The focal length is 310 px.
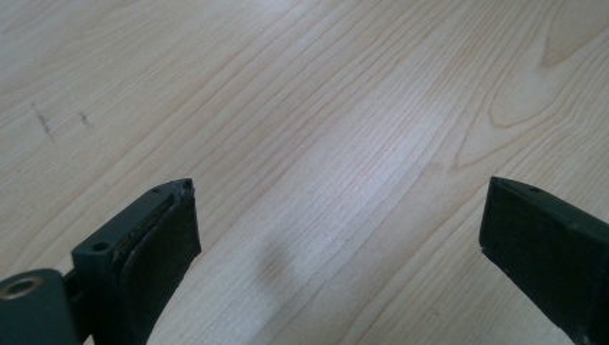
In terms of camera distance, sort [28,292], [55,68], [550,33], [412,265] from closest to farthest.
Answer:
[28,292] → [412,265] → [550,33] → [55,68]

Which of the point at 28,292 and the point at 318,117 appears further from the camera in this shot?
the point at 318,117

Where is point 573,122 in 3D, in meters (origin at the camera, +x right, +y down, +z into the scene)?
(0.117, -0.021, 0.134)

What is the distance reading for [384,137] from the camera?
0.14 m

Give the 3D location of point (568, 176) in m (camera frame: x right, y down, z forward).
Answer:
(0.108, 0.002, 0.126)

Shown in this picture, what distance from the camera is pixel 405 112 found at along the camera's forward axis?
14.8 centimetres

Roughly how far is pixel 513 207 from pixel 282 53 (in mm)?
137

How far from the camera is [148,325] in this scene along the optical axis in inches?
2.66

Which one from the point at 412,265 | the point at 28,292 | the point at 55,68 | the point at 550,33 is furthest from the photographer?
the point at 55,68

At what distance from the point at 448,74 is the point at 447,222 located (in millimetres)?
74

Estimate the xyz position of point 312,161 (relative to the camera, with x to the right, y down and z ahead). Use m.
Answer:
(0.004, -0.005, 0.146)

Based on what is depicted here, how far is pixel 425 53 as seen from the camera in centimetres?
15.8

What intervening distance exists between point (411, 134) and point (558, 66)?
0.250ft

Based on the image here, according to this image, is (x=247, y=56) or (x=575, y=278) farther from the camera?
(x=247, y=56)

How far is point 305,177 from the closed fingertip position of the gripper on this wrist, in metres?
0.03

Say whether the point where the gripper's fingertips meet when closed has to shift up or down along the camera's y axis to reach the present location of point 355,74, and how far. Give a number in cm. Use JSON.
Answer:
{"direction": "up", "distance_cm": 5.7}

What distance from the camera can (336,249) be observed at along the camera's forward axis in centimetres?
13.0

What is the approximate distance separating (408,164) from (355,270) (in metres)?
0.05

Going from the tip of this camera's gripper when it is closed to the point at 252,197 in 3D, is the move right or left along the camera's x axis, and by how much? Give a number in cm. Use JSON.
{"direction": "left", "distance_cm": 3.4}

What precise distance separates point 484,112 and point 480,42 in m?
0.04

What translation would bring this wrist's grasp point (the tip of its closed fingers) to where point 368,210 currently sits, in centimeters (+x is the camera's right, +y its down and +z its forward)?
(1.7, 1.0, 2.2)

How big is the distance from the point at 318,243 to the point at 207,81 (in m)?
0.11

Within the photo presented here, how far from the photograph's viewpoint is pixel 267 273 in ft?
0.43

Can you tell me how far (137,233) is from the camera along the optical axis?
6.5 cm

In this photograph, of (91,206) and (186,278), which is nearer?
(186,278)

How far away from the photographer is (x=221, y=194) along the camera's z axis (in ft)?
0.48

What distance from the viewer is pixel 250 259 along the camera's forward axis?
13.5 cm
